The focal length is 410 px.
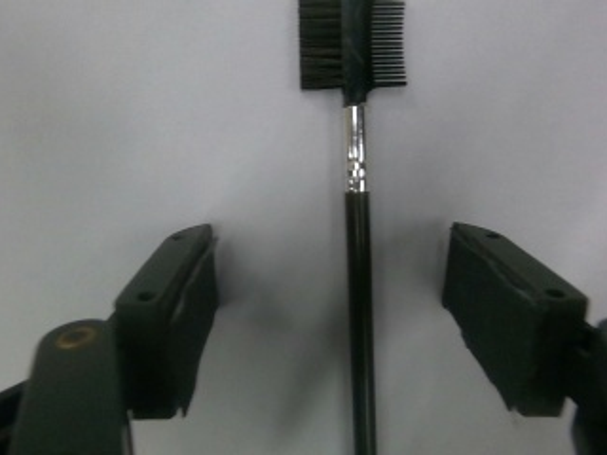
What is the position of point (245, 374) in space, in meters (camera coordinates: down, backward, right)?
(0.039, -0.108, -0.015)

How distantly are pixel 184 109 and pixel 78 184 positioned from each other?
0.107 feet

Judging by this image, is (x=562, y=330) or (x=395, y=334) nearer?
(x=562, y=330)

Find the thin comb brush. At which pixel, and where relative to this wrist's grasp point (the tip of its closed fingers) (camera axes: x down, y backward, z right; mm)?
(355, 190), offset (-17, 11, 6)

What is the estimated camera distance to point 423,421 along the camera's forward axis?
112 mm

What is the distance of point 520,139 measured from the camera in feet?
0.34

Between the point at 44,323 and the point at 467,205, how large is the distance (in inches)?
4.44

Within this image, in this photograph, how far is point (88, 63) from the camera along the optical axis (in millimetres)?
97

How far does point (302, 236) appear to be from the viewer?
10.4 cm

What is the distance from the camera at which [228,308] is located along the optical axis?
0.11m

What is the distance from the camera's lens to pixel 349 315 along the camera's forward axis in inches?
4.17

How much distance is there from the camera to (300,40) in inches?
3.80

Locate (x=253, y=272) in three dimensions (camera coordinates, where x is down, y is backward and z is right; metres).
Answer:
(0.011, -0.105, -0.013)

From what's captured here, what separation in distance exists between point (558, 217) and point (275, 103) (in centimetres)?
7.8

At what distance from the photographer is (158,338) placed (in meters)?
0.06

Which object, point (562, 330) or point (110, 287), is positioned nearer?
point (562, 330)

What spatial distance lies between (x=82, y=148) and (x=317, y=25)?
0.06 m
